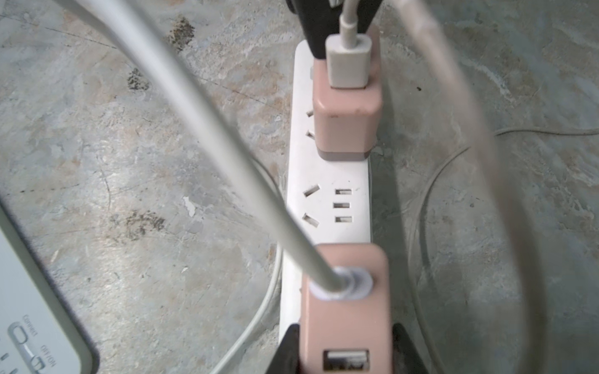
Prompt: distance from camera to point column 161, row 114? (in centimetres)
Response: Around 18.5 cm.

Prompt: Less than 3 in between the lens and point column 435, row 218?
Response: no

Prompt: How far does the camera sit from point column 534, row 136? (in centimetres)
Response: 17.2 cm, roughly.

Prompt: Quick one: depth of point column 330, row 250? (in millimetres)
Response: It's roughly 84 mm from the lens.

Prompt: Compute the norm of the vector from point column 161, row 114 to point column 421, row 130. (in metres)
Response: About 0.163 m, straight-line.

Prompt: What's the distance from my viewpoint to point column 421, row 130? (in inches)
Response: It's 6.9 in away.

